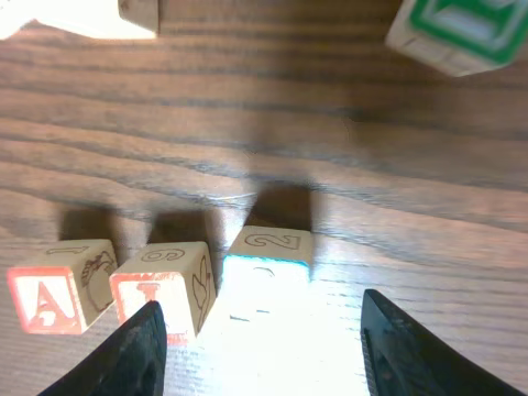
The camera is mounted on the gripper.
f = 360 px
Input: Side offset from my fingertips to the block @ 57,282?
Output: 77 mm left
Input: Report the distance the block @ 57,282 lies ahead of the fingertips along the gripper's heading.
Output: approx. 40 mm
